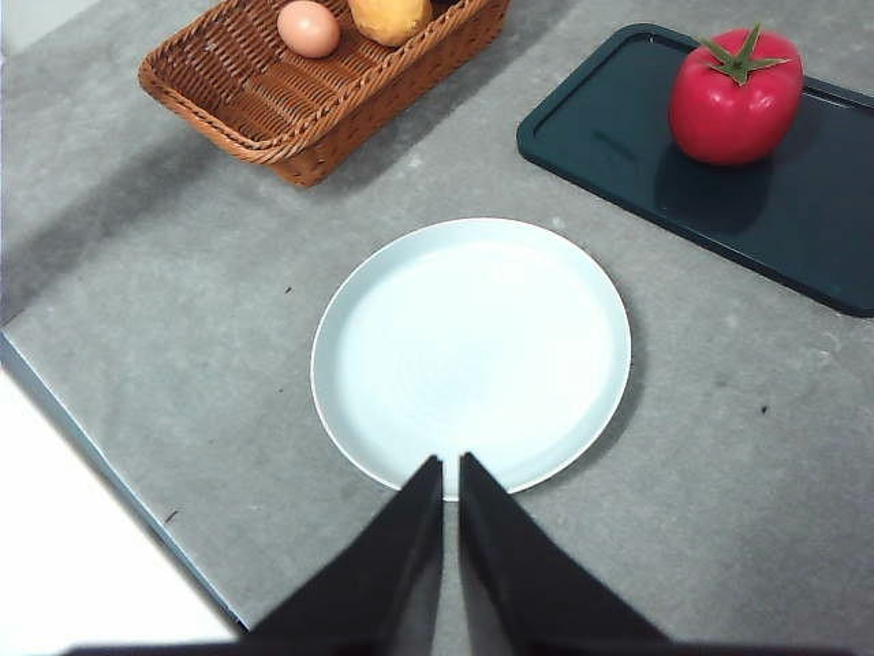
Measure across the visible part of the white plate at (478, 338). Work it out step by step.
Actual span ≈ 18.4 cm
Edge pixels: (312, 379), (629, 336)
Span in pixels = √((629 - 312)² + (379 - 336)²) = 320 px
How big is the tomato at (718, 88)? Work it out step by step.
Actual span ≈ 7.2 cm
Edge pixels: (679, 70), (790, 121)
Span in pixels = √((790 - 679)² + (121 - 70)²) = 122 px
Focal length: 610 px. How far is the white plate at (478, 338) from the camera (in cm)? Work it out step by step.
Distance = focal length · actual span / span in pixels = 610 · 18.4 / 320 = 35.1 cm
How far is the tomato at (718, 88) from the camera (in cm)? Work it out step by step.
Distance = focal length · actual span / span in pixels = 610 · 7.2 / 122 = 36.0 cm
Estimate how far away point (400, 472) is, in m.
0.334
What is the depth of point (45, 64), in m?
0.643
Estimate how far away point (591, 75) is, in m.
0.476
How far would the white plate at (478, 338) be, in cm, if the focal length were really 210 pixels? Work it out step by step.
Distance = focal length · actual span / span in pixels = 210 · 18.4 / 320 = 12.1 cm
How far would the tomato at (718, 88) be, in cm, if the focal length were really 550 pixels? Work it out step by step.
Distance = focal length · actual span / span in pixels = 550 · 7.2 / 122 = 32.5 cm
